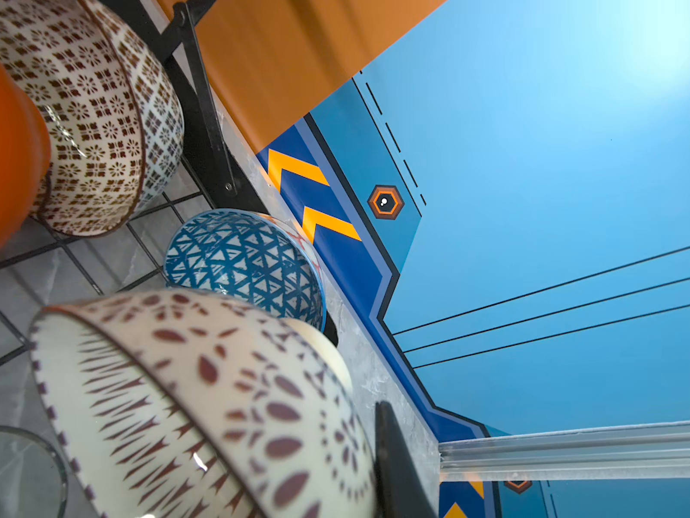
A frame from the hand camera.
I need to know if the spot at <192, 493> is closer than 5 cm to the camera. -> no
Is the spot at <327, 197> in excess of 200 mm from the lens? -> yes
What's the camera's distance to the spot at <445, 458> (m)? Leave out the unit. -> 0.533
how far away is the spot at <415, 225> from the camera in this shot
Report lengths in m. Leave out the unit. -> 0.372
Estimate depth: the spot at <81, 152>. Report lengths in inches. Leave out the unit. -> 7.5
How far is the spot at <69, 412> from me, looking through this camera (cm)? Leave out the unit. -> 9.5
